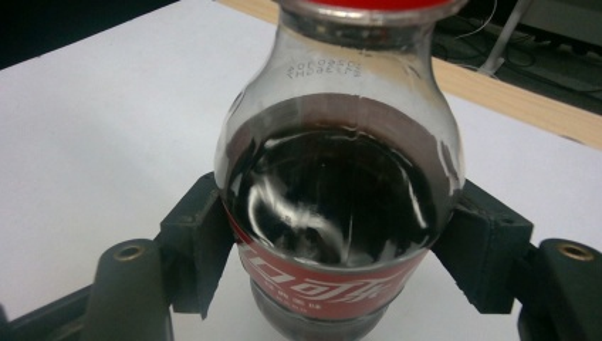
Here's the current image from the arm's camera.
Input: If I drew a straight line from pixel column 47, row 174 to pixel column 91, row 189, how long would it be? I need it in millimetres.
Output: 49 millimetres
Input: Estimate how far from the lens pixel column 91, row 189 is. I need it in millimetres.
Output: 252 millimetres
Input: distance camera pixel column 156, row 29
I need it in millimetres.
Output: 437 millimetres
Input: Depth-wise, which is further back, pixel column 260, row 107 or pixel column 155, row 161?
Output: pixel column 155, row 161
